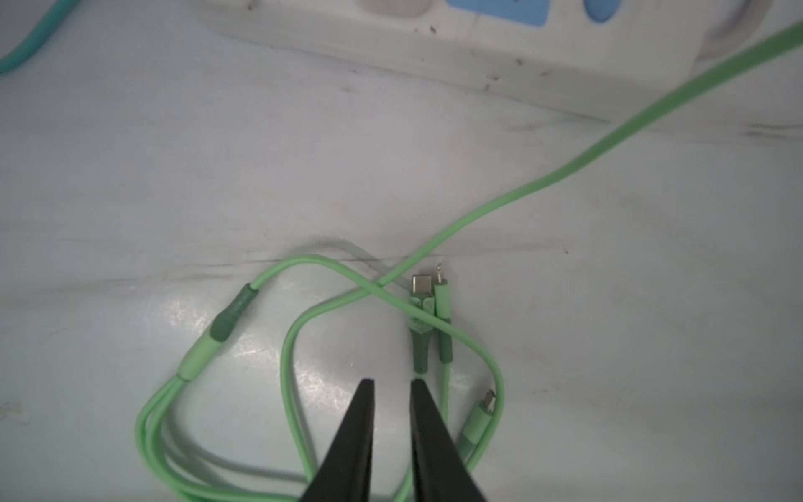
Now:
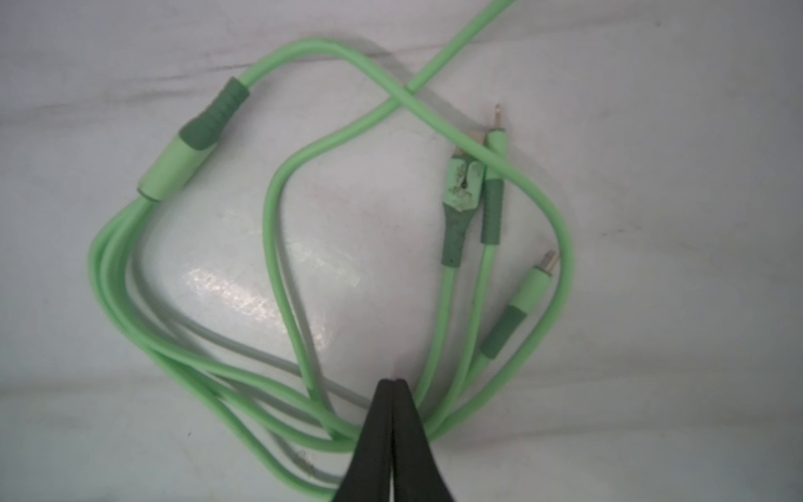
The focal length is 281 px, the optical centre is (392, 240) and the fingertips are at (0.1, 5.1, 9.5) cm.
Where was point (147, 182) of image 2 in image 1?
[183, 369]
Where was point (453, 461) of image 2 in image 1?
out of view
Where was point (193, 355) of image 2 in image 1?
[220, 490]
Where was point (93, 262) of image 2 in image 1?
[140, 434]
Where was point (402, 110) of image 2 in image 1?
[374, 296]
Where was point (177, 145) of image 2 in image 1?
[205, 340]
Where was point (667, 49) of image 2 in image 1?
[574, 268]
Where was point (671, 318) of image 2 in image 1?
[583, 453]
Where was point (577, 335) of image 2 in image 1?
[515, 468]
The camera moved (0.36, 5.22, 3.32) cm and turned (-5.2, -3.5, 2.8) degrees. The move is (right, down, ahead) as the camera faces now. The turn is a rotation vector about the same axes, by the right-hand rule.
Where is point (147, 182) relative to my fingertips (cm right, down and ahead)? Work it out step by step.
In image 1: (183, 369)
Lens distortion: small, but non-square pixels can throw off triangulation
Depth ≈ 8.1 cm
Right of the camera = (x − centre x) × depth / focal length = (147 − 392) × 8.1 / 281 = -7.1 cm
Down from the camera = (y − centre y) × depth / focal length = (182 − 240) × 8.1 / 281 = -1.7 cm
Offset = (right, down, depth) − fingertips = (-7.1, -1.7, 8.1) − (0.1, 5.1, 9.5) = (-7.2, -6.8, -1.4) cm
Between the fingers? no
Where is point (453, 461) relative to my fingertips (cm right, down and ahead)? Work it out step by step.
In image 1: out of view, so can't triangulate
Depth ≈ 10.5 cm
Right of the camera ≈ 2.3 cm
Down from the camera ≈ 7.7 cm
Offset = (right, down, depth) − fingertips = (2.3, 7.7, 10.5) − (0.1, 5.1, 9.5) = (2.2, 2.6, 1.0) cm
Between the fingers? no
